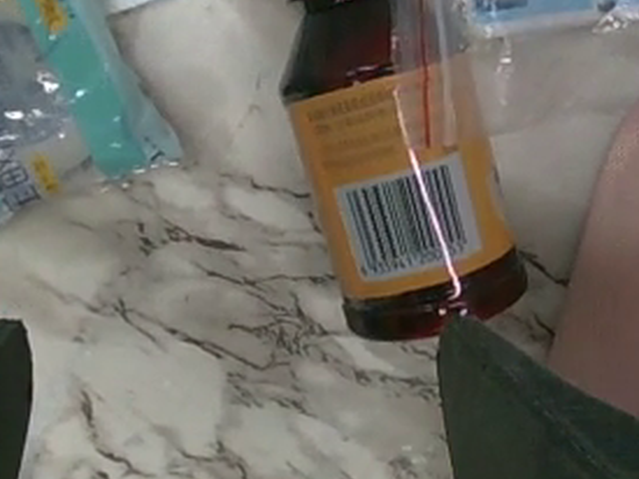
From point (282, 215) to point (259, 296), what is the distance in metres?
0.02

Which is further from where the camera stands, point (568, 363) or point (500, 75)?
point (568, 363)

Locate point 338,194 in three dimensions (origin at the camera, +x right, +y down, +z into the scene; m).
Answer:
(0.004, -0.010, 0.206)

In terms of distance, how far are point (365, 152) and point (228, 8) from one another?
61 mm

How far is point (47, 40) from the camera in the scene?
0.21 metres

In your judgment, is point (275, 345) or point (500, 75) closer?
point (500, 75)

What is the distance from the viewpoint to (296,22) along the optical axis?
23.4 centimetres

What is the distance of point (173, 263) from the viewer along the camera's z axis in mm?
244

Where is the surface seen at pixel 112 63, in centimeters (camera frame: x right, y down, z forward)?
(-5.0, -4.2, 21.5)

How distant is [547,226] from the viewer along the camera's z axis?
0.25 metres

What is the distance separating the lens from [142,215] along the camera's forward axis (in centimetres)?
24.1

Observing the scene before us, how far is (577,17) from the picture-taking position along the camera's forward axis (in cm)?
22.9

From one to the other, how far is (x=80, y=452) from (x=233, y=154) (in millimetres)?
94

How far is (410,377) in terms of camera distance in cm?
25.4

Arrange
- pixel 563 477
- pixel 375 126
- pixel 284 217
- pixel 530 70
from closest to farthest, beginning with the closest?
1. pixel 563 477
2. pixel 375 126
3. pixel 530 70
4. pixel 284 217

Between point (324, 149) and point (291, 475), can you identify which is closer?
point (324, 149)

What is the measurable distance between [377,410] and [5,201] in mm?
114

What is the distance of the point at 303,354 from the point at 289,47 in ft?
0.27

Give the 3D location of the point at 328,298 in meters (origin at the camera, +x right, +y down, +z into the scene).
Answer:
(0.002, 0.016, 0.249)

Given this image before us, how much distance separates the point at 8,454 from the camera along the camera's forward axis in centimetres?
13.0

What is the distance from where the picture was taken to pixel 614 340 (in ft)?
0.69

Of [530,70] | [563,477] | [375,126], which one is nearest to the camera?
[563,477]

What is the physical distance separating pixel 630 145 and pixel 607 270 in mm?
34
